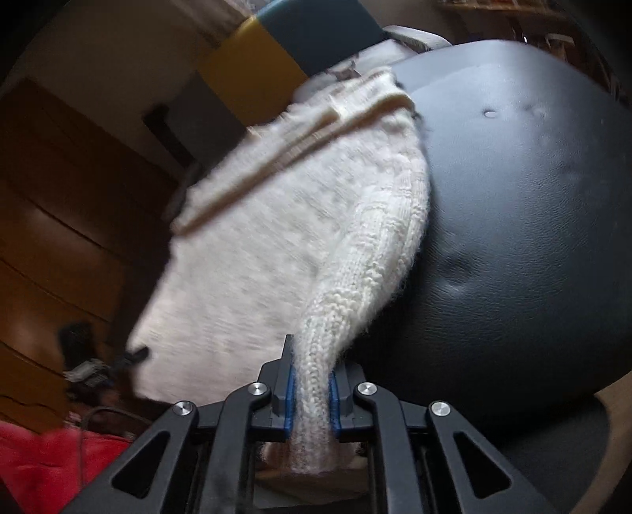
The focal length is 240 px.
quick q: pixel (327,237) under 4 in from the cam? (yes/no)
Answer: No
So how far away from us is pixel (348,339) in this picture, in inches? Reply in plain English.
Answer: Relative to the camera, pixel (348,339) sits at a depth of 4.0 in.
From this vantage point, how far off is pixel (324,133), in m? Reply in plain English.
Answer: The distance between the lens and pixel (324,133) is 0.289 m.
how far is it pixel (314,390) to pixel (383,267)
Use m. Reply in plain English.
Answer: A straight line from pixel (314,390) to pixel (383,267) would be 0.067 m long.
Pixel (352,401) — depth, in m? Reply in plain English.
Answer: Along the camera's viewing axis, pixel (352,401) is 0.074 m out.
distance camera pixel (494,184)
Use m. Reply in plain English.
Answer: In camera coordinates, pixel (494,184) has a depth of 0.136 m.
